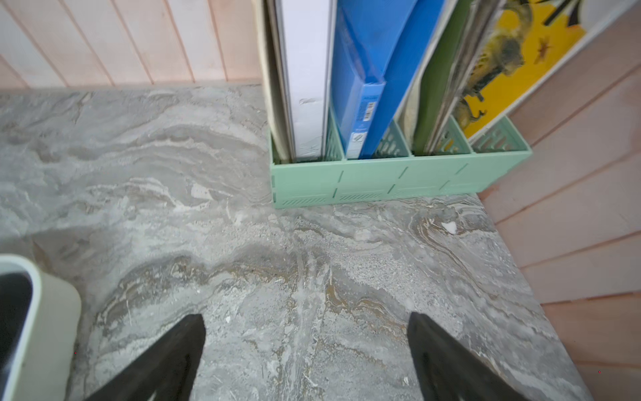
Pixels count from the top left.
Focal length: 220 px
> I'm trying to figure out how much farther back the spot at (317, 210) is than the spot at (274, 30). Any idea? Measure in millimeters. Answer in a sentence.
The spot at (317, 210) is farther by 144 millimetres.
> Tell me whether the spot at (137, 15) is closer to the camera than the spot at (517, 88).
Nope
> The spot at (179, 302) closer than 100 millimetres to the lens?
Nope
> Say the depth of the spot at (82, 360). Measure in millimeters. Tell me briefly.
Around 224 millimetres.
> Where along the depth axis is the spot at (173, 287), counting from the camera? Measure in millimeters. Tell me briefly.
261 millimetres from the camera.
